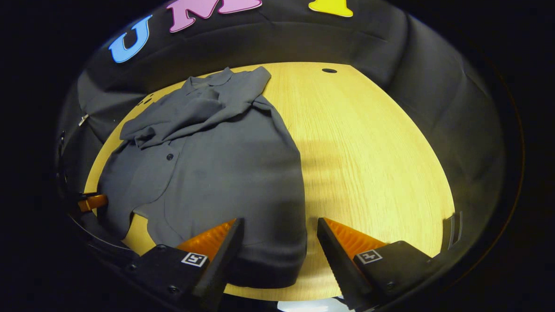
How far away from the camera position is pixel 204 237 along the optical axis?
96mm

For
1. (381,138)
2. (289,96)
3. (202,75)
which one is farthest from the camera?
(202,75)

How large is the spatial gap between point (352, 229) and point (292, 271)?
0.233 ft

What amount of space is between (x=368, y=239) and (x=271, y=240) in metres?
0.09

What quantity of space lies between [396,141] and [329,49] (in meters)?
0.51

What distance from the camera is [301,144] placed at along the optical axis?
0.21 metres

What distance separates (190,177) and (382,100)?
42.9 cm

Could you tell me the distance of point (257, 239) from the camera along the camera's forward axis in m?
0.12

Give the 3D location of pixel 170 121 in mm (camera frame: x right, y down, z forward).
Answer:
(-201, -75, 226)

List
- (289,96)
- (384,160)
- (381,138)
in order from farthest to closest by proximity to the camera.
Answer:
(289,96)
(381,138)
(384,160)

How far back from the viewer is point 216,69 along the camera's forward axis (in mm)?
527

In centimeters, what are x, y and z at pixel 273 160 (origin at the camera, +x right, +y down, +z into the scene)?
(-0.5, 0.7, 18.4)

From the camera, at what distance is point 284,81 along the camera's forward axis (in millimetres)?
365

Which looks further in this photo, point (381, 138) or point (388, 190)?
point (381, 138)

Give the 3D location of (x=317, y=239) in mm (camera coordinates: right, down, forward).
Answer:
(40, 94, 124)

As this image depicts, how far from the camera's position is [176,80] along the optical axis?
540 millimetres

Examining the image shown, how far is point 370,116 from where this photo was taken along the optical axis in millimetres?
240

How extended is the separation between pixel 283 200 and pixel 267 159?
0.06m

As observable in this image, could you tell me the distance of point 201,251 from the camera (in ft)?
0.25

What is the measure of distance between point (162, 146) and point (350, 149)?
1.036 ft

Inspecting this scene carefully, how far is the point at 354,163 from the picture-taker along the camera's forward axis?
179 mm

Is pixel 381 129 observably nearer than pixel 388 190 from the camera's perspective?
No
